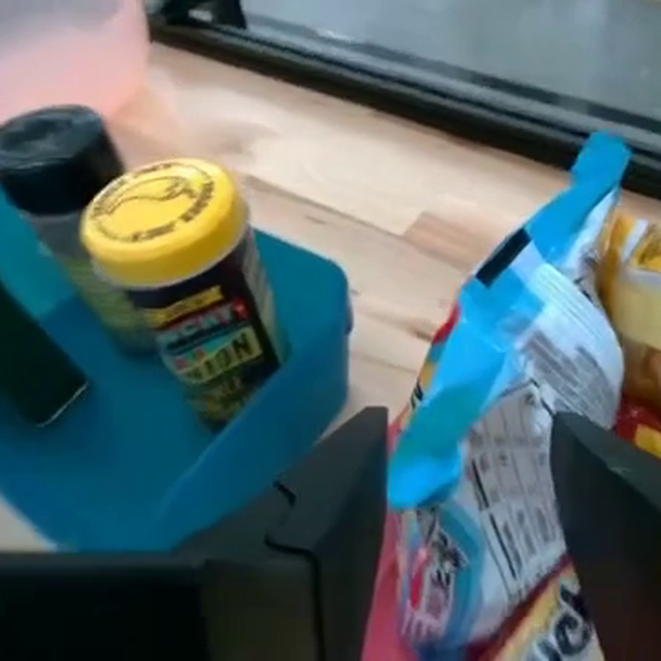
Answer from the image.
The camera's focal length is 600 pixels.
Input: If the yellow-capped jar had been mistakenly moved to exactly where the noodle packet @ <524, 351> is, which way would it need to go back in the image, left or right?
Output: left
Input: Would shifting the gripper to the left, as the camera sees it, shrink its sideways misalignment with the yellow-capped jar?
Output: yes
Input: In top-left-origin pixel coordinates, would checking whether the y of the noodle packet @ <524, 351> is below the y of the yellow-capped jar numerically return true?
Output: no
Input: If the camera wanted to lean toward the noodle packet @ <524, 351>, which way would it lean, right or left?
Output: right
